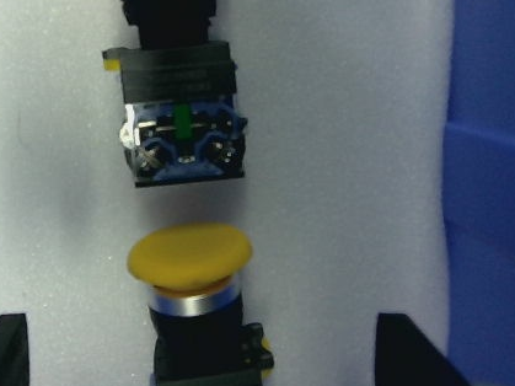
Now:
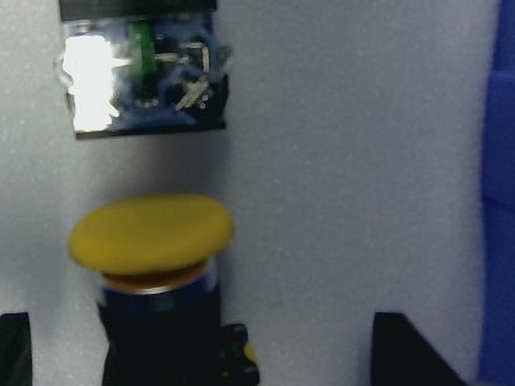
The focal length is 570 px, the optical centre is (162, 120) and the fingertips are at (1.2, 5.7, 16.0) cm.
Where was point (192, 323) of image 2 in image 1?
[221, 323]
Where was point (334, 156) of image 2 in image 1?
[327, 190]
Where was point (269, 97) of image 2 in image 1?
[276, 146]
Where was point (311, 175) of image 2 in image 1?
[310, 205]
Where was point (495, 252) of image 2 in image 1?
[455, 263]
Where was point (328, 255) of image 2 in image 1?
[325, 267]
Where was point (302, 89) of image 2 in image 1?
[301, 139]
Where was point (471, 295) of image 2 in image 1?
[438, 297]
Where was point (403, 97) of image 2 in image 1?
[379, 144]
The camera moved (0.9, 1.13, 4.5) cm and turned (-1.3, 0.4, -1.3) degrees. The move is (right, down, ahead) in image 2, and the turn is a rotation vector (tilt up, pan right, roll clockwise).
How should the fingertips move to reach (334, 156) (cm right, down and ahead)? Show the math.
Same point in image 1: (327, 190)
Lens distortion: small
With the camera's turn undone = (327, 190) rotated by (1.3, -0.4, 1.3) degrees = (321, 180)
Parallax in y = 180 − 156 = 24 px
Pixels from centre = 180 − 120 = 60 px
Depth = (focal length × move down − pixels from centre × move ahead) ÷ parallax = (570 × 1.13 − 60 × 4.5) ÷ 24 = (644.1 − 270) ÷ 24 = 374.1 ÷ 24 = 15.6 cm
Right of the camera = (x − centre x) × depth ÷ focal length = (334 − 162) × 15.6 ÷ 570 = 4.7 cm
Down from the camera = (y − centre y) × depth ÷ focal length = (156 − 120) × 15.6 ÷ 570 = 1.0 cm
Offset = (right, down, depth) − fingertips = (4.7, 1.0, 15.6) − (1.2, 5.7, 16.0) = (3.5, -4.7, -0.4) cm
Would closing now pinch that exact spot? no
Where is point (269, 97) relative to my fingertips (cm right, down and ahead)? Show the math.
Same point in image 1: (276, 146)
Lens distortion: small
With the camera's turn undone = (276, 146) rotated by (1.3, -0.4, 1.3) degrees = (271, 136)
Parallax in y = 136 − 97 = 39 px
Pixels from centre = 136 − 120 = 16 px
Depth = (focal length × move down − pixels from centre × move ahead) ÷ parallax = (570 × 1.13 − 16 × 4.5) ÷ 39 = (644.1 − 72) ÷ 39 = 572.1 ÷ 39 = 14.7 cm
Right of the camera = (x − centre x) × depth ÷ focal length = (269 − 162) × 14.7 ÷ 570 = 2.8 cm
Down from the camera = (y − centre y) × depth ÷ focal length = (97 − 120) × 14.7 ÷ 570 = -0.6 cm
Offset = (right, down, depth) − fingertips = (2.8, -0.6, 14.7) − (1.2, 5.7, 16.0) = (1.6, -6.3, -1.3) cm
Would closing now pinch that exact spot? no
